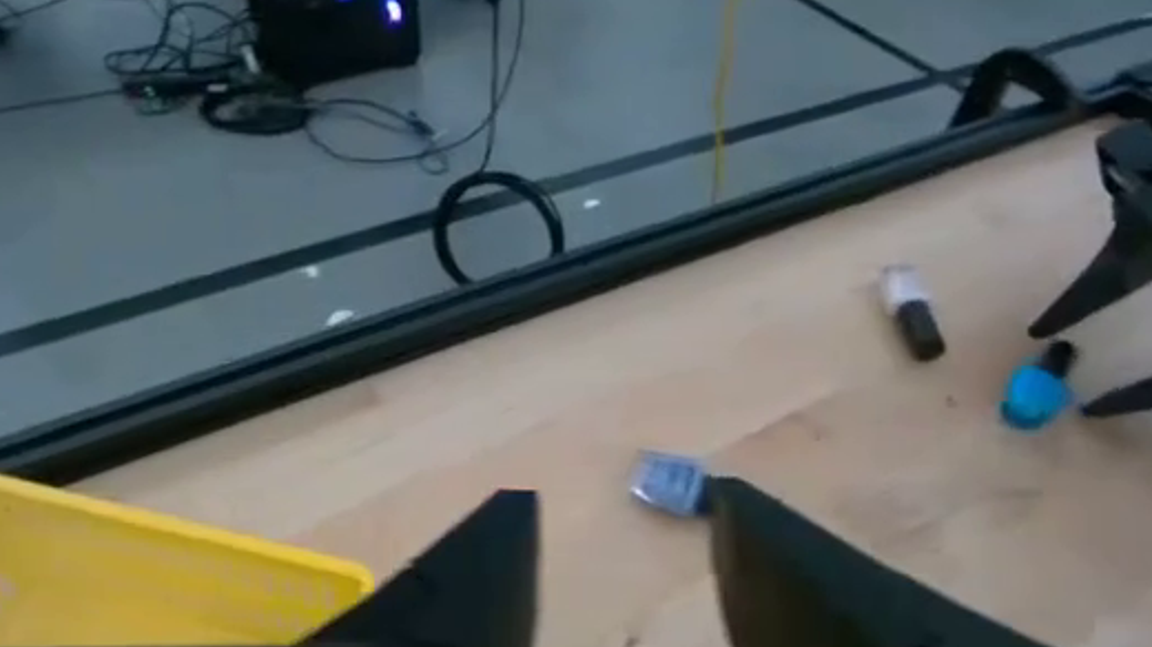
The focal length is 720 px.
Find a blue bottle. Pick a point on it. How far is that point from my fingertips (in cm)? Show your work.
Where the fingertips would meet: pixel (624, 503), depth ≈ 11.0 cm
Blue bottle: pixel (1035, 393), depth ≈ 34.5 cm
Ahead = object depth − fingertip depth = 34.5 − 11.0 = 23.5 cm
Right of the fingertips ≈ 22.1 cm
Down from the fingertips ≈ -1.1 cm
Straight-line distance = √(ahead² + right² + down²) = √(23.5² + 22.1² + (-1.1)²) = 32.3 cm
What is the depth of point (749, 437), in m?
0.33
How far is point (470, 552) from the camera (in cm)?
7.9
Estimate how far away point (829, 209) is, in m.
0.45
